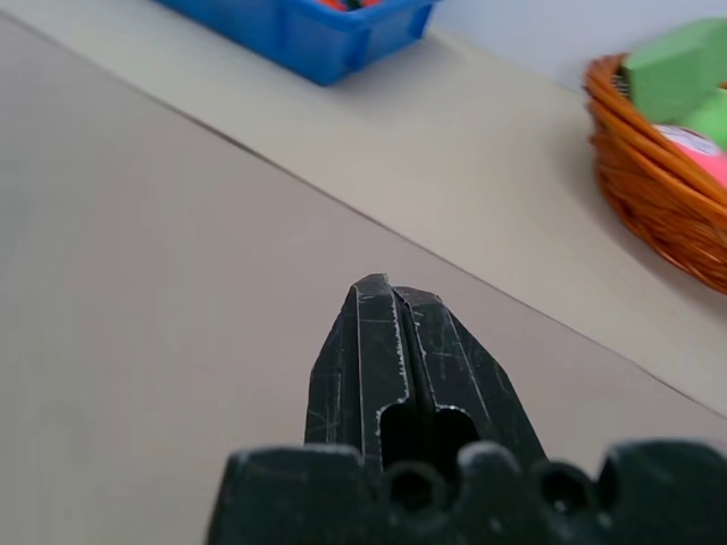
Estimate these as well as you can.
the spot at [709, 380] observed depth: 24.6 centimeters
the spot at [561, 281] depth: 27.4 centimeters
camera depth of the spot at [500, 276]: 26.1 centimeters
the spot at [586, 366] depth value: 23.0 centimeters
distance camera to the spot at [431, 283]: 24.3 centimeters
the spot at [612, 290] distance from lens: 28.1 centimeters
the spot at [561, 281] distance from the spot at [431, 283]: 8.9 centimeters
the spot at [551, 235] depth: 30.6 centimeters
